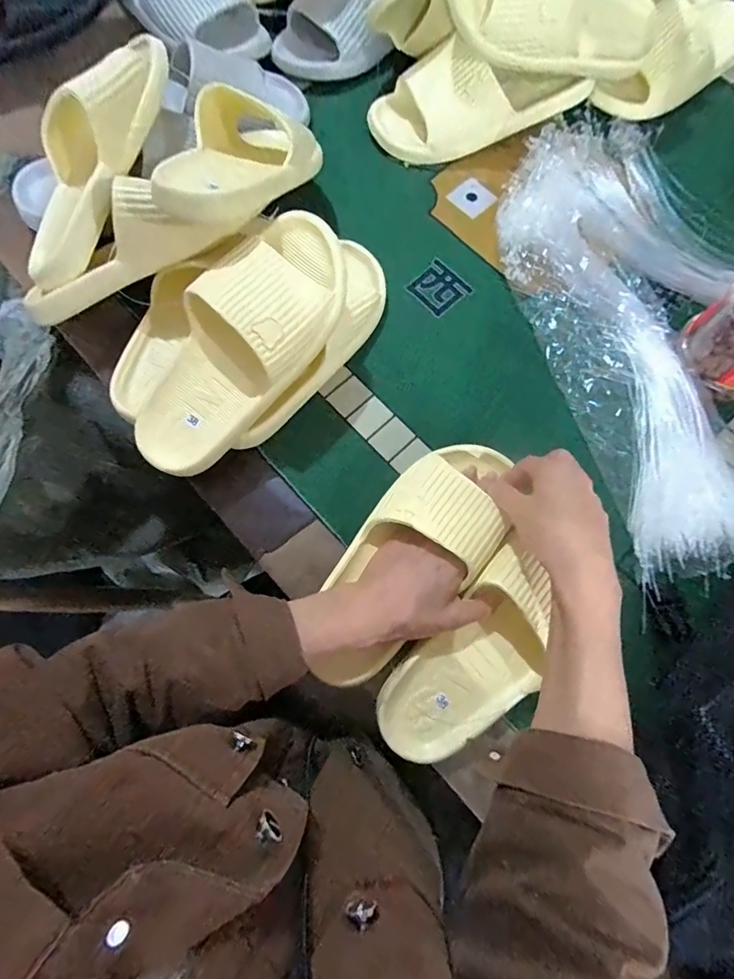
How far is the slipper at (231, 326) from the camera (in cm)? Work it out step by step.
Opposite edges: (332, 230), (137, 448)
True span across the view ≈ 24.8 cm
Apparent span = √((332 − 137)² + (448 − 230)²) = 292 px
Focal length ≈ 470 px
Distance = focal length × true span / apparent span = 470 × 24.8 / 292 = 39.9 cm
